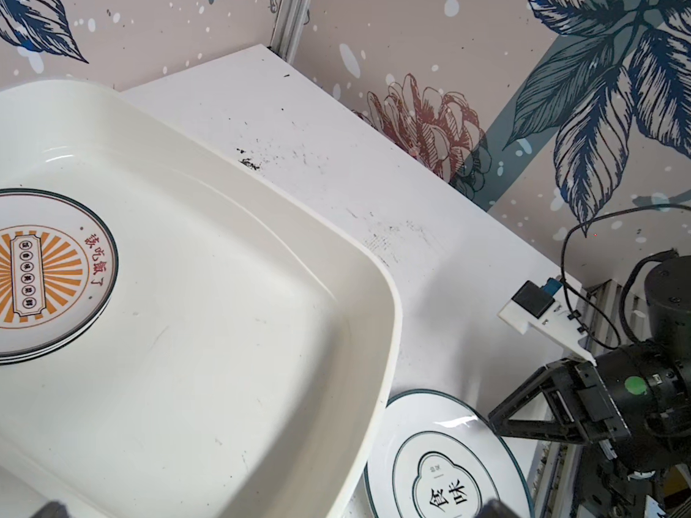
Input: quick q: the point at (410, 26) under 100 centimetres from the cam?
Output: Yes.
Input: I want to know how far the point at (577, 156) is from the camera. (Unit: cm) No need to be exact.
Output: 72 centimetres.
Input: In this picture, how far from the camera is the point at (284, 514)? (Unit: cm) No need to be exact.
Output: 33 centimetres.
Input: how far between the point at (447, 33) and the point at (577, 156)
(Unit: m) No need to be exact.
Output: 0.27 metres.
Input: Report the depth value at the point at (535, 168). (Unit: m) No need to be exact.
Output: 0.76 metres.
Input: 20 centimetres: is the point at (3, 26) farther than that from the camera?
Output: Yes.
